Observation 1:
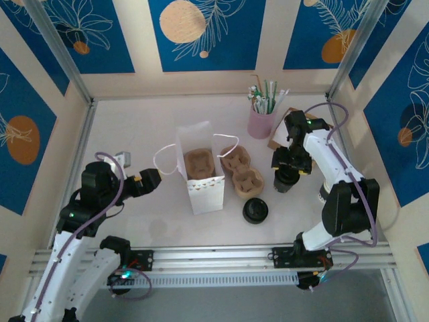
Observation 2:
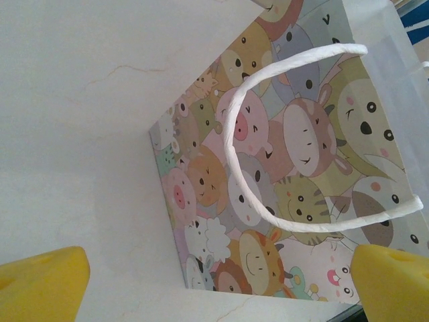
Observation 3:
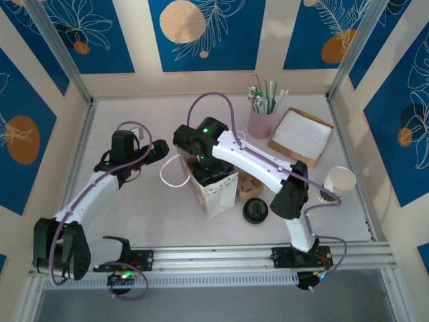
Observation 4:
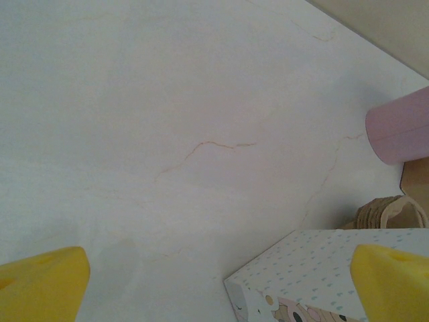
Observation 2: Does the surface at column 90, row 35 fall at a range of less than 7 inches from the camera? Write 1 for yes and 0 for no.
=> 0
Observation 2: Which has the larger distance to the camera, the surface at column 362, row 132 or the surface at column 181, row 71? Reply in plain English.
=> It's the surface at column 181, row 71.
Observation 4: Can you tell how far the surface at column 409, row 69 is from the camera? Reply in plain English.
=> 23.4 inches or so.
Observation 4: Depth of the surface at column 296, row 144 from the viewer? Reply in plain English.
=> The camera is 13.5 inches from the surface at column 296, row 144.
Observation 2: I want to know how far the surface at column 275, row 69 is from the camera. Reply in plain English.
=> About 4.3 inches from the camera.
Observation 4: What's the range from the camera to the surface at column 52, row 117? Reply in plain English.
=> I'd estimate 8.2 inches.
